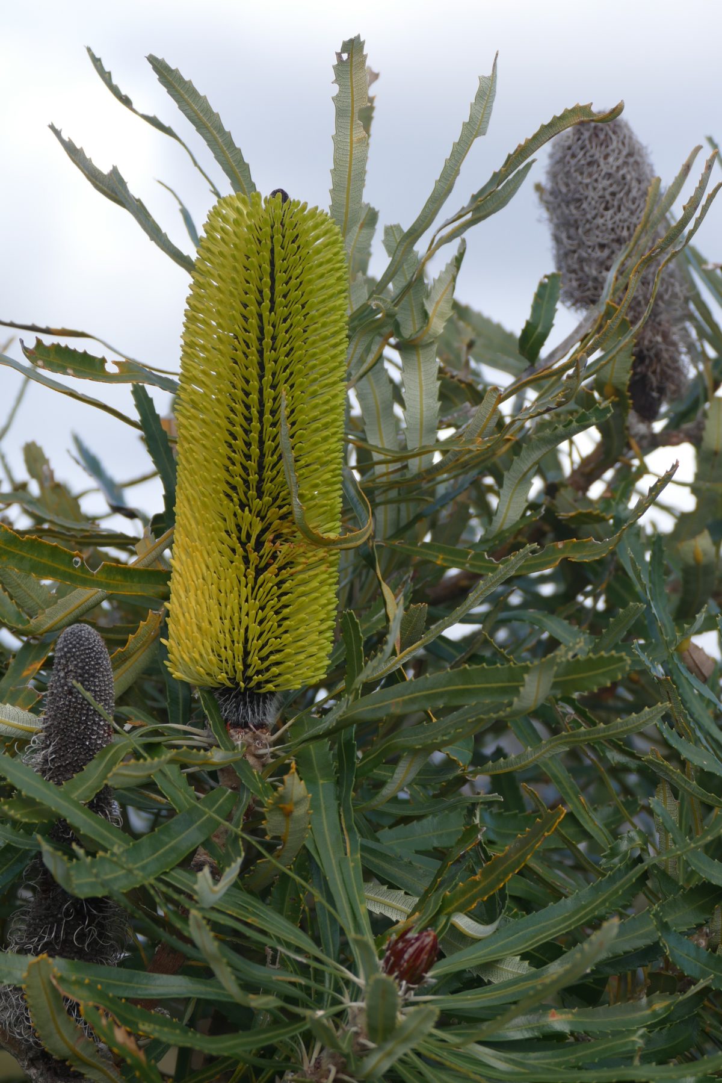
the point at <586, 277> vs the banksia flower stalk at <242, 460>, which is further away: The point at <586, 277>.
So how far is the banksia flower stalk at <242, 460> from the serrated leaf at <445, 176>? 6.5 inches.
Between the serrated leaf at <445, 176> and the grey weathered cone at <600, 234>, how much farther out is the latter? 11.0 inches.
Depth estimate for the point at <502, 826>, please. 27.0 inches.
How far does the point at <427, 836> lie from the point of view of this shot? 24.4 inches.
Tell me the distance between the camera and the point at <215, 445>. 23.4 inches.
